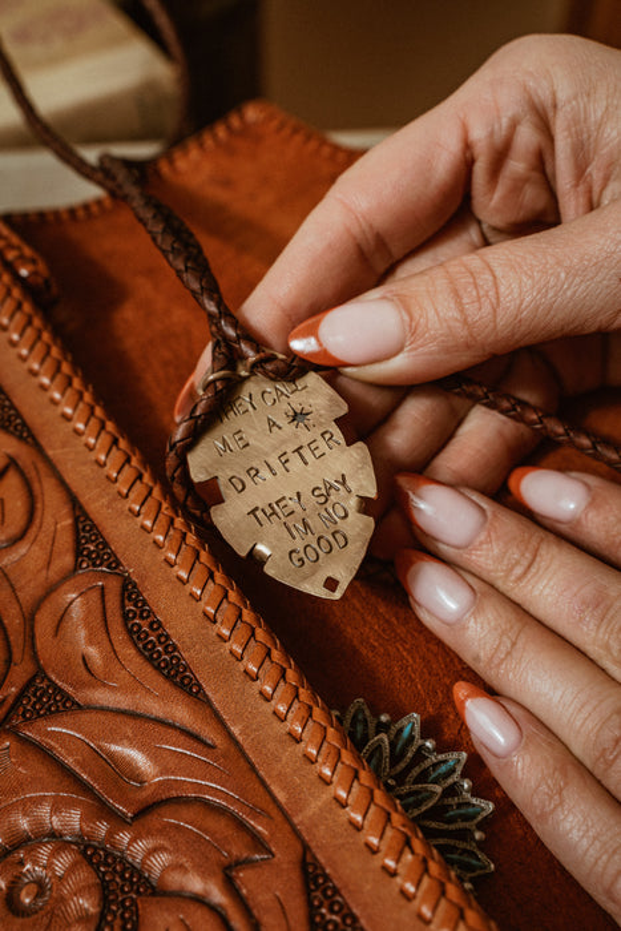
width of the stamped metal pendant at 289,482?
Answer:
4 cm
how long is the thing, the stamped metal pendant at 289,482
Answer:
5 cm
The stamped metal pendant at 289,482 is how far from the camera?
Answer:
20 cm
